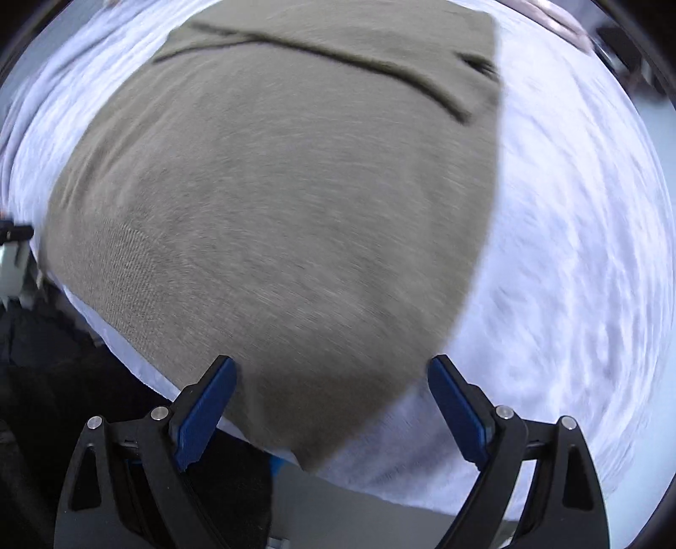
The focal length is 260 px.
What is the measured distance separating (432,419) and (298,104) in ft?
0.707

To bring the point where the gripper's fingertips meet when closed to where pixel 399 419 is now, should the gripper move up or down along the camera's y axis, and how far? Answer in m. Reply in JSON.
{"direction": "down", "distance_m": 0.034}

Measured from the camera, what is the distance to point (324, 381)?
0.125m

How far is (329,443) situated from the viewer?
0.122 metres

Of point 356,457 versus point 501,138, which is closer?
point 356,457

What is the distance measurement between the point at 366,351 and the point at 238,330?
67mm

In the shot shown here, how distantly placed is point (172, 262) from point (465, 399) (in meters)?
0.163

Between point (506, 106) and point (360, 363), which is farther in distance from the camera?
point (506, 106)

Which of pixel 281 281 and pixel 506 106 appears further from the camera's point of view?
pixel 506 106

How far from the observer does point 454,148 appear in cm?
14.1

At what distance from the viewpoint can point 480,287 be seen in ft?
0.436

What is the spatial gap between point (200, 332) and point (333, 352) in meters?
0.073

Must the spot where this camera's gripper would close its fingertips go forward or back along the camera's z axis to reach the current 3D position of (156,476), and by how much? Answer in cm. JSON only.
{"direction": "back", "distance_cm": 8.8}

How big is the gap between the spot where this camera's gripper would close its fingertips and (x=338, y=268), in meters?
0.047

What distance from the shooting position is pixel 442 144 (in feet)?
0.464

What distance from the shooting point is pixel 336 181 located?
0.451 feet

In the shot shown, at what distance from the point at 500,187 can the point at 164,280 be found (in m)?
0.224

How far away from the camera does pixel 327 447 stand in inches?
4.81

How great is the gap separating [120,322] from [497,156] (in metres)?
0.289

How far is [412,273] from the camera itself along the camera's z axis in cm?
13.1

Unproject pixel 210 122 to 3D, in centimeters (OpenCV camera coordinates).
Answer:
(-8.8, -12.0, 14.5)

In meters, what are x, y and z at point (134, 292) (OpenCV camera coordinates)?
(-0.127, 0.002, 0.131)

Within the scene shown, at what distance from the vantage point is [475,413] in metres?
0.070

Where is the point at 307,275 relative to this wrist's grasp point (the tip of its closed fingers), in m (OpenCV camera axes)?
(-0.013, -0.043, 0.002)

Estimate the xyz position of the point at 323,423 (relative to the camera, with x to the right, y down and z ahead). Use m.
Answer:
(-0.005, 0.071, 0.123)
